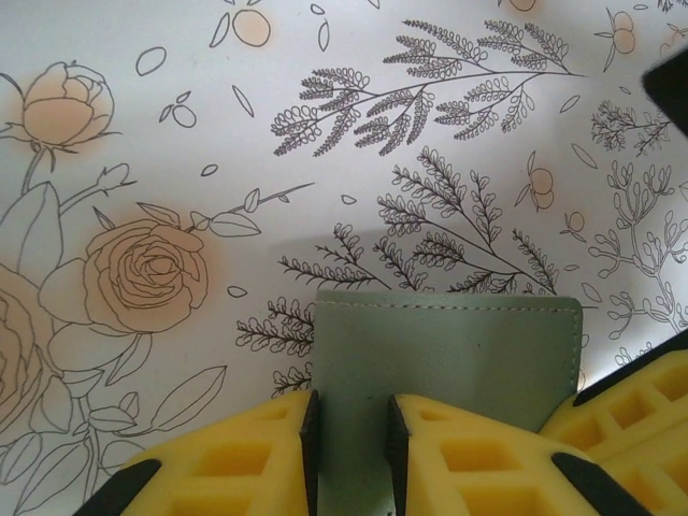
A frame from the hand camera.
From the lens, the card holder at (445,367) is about 9.7 centimeters away.
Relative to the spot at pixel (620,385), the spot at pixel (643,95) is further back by 5.8 centimeters.
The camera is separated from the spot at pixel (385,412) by 9.5 centimeters.
